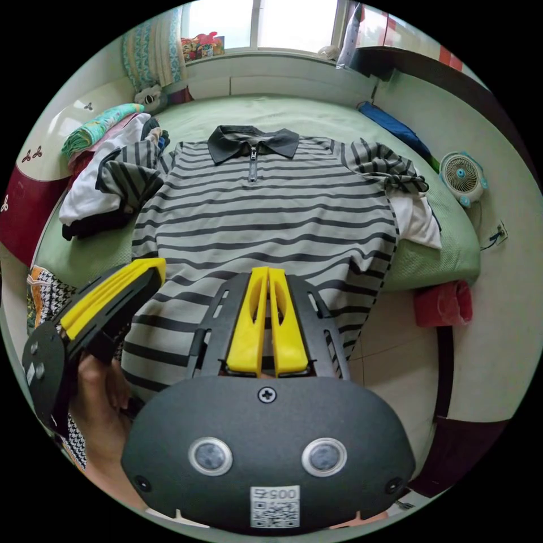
[request] How far is the point at (367,220) from where the picture was taken? [centimeters]
[reply] approximately 24.8 cm
[request] Along the viewing direction, how far away is the point at (153,186)? [centimeters]
[reply] approximately 25.7 cm
[request] Report the depth value at the point at (289,352). [centimeters]
[reply] approximately 6.4 cm
[request] How much is the distance from the point at (331,267) to the point at (153,186)? [centimeters]
[reply] approximately 39.4 cm
